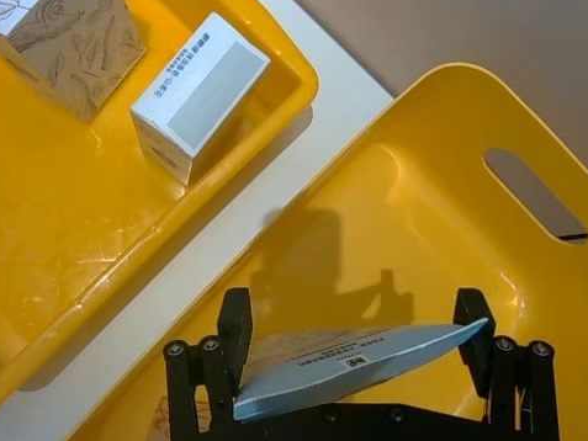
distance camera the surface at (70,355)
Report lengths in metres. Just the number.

0.29

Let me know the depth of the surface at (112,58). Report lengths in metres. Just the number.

0.28

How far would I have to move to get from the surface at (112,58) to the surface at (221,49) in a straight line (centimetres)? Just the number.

9

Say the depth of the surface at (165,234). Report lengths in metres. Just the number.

0.24

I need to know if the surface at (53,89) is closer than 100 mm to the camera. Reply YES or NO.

NO

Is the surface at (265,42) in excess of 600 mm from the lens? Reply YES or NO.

NO

